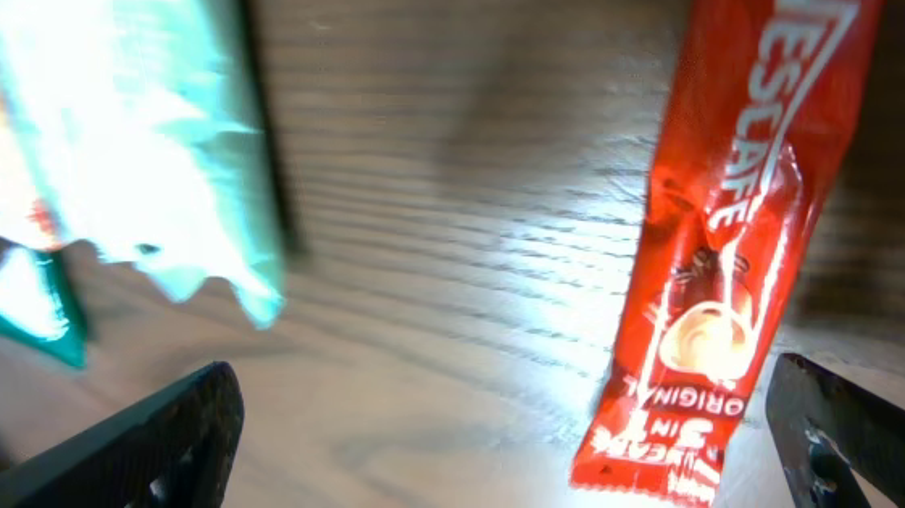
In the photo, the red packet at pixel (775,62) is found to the right of the gripper.
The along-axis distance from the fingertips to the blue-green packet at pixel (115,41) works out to 2.1 in.
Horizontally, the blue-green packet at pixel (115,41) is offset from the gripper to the left.
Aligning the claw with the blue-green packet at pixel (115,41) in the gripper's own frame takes 3.5 in left and 2.3 in up.
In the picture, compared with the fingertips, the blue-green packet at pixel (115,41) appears higher.
